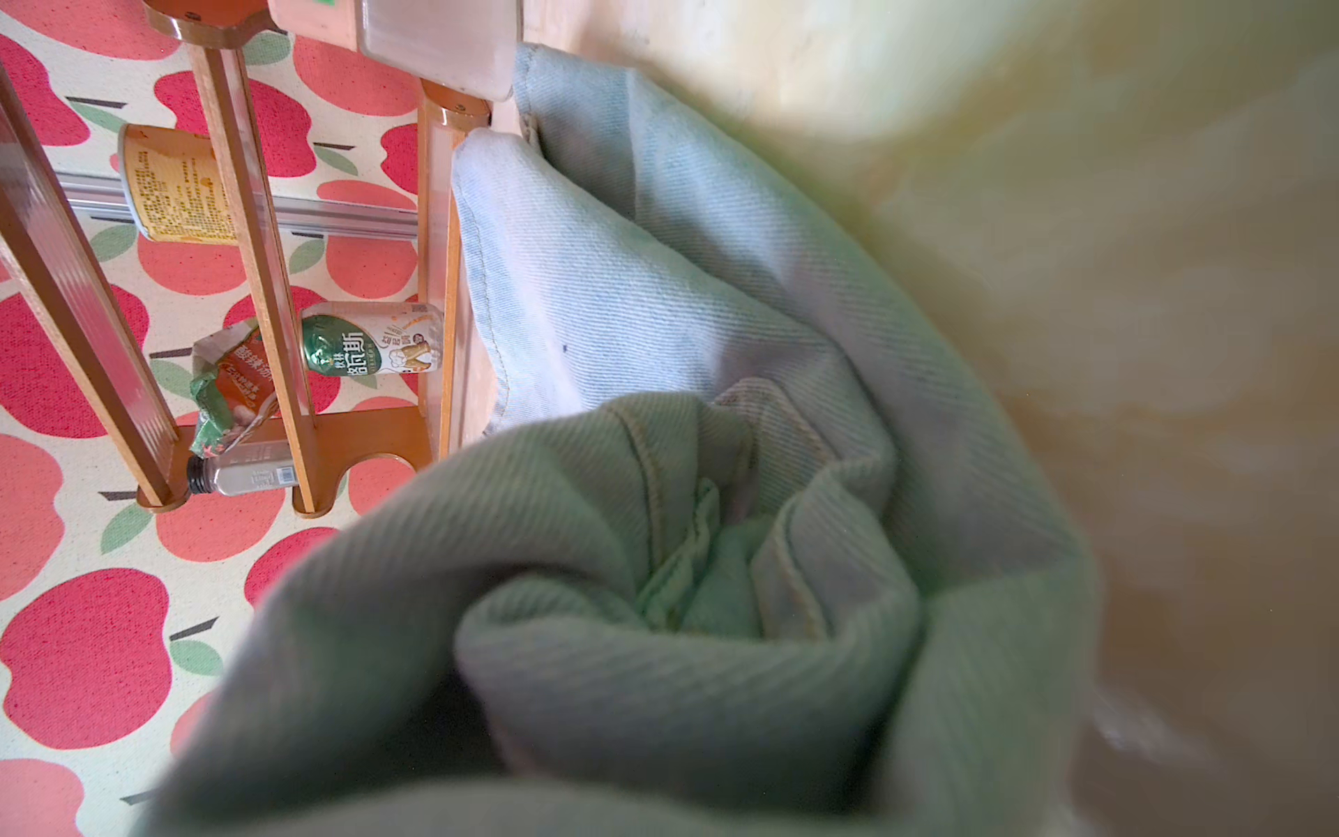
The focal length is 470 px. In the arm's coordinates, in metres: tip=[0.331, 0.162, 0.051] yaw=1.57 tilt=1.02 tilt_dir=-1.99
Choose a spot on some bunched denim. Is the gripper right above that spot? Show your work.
Bunched denim: pixel (651, 289)
Going straight down, the gripper lands at: (804, 615)
Gap right in the image ≈ -0.017 m
Gap up in the image ≈ 0.074 m
Image right, in the arm's axes = (cos(yaw), sin(yaw)) = (cos(1.57), sin(1.57)) = (0.001, 1.000)
Image up, in the arm's axes = (-sin(yaw), cos(yaw)) = (-1.000, 0.001)
Move = gap right · image right + gap up · image up = -0.017 · (0.001, 1.000) + 0.074 · (-1.000, 0.001) = (-0.074, -0.017) m
Target = tip + move = (0.331, 0.162) + (-0.074, -0.017) = (0.257, 0.145) m
Length of the move = √((-0.074)² + (-0.017)²) = 0.076 m
Lined up (within 0.02 m)? 0.076 ≥ 0.02, so no
